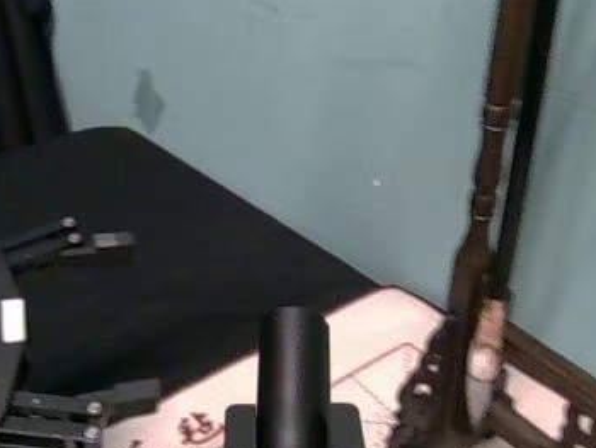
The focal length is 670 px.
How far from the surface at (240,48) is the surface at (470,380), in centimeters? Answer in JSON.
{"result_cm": 35.3}
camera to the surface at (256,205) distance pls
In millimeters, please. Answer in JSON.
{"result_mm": 610}
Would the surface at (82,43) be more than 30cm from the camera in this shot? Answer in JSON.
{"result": true}
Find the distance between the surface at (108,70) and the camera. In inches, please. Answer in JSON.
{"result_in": 30.1}
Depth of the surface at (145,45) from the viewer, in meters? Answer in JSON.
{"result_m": 0.673}
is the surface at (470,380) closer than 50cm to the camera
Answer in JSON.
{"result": true}
